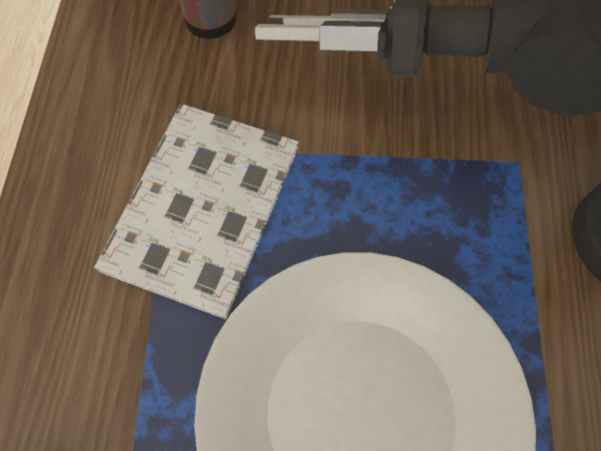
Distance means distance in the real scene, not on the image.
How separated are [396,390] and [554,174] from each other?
10.40 inches

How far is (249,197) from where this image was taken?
0.535 meters

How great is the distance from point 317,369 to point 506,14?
31.8cm

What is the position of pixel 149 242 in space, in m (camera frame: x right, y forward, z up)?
(-0.136, 0.516, -0.016)

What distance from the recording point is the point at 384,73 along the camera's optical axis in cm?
60.6

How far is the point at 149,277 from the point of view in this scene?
1.654ft

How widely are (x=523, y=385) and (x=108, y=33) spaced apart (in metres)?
0.533

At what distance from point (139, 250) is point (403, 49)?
0.923ft

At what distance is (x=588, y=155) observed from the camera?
22.54 inches

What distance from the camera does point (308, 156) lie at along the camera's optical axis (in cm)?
56.6

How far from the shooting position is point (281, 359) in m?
0.485

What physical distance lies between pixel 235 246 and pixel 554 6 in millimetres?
319

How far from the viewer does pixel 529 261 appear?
1.732 feet

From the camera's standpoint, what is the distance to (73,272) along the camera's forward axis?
0.517 m

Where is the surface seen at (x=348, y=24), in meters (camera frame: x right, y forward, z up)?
(0.039, 0.472, 0.164)

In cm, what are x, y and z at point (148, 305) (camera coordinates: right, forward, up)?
(-13.4, 50.7, -7.1)

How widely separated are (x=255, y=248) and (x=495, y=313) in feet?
0.723

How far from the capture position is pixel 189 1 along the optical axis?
57.4 centimetres
